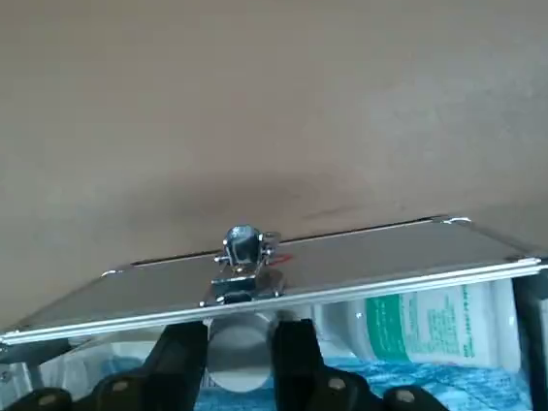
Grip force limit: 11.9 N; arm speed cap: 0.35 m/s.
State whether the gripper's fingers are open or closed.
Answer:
The gripper's fingers are open, with a gap between them.
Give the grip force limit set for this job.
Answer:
11.9 N
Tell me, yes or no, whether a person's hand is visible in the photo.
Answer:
No, no hand is visible.
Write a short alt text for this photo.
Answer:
Black gripper at an open, latched case of supplies
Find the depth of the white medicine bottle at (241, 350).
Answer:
13.3cm.
